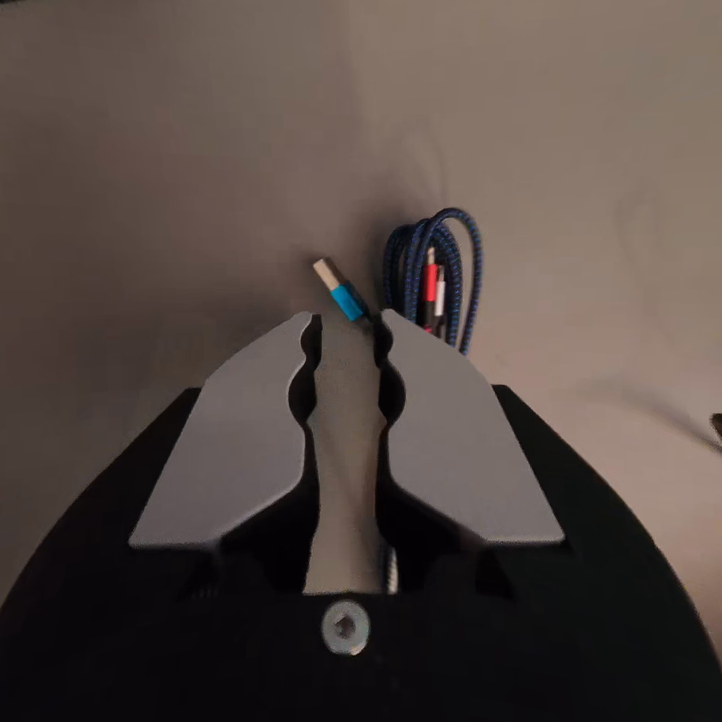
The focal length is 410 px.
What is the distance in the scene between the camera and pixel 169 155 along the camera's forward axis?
0.16 meters

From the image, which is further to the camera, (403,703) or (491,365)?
(491,365)

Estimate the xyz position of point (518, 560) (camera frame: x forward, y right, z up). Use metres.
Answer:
(0.064, 0.023, -0.029)

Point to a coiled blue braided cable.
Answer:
[435, 275]

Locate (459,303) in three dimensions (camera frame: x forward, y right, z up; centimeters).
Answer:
(16.0, 3.8, 2.3)

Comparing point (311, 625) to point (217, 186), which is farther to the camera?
point (217, 186)

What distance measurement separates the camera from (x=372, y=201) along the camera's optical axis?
0.17m

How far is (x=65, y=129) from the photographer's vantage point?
15.4 centimetres

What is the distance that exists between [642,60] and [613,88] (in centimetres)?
1.8

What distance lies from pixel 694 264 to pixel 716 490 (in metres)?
0.10

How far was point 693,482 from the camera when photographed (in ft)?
0.64

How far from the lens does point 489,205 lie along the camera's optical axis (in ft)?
0.57

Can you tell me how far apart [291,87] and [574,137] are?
0.12 meters

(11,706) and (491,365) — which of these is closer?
(11,706)

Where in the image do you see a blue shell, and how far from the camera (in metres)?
(342, 294), 0.164 metres

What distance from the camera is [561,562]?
0.208ft

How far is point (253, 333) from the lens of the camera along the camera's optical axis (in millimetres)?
170

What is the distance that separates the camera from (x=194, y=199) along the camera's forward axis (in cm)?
16.2

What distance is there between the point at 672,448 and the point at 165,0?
0.29m
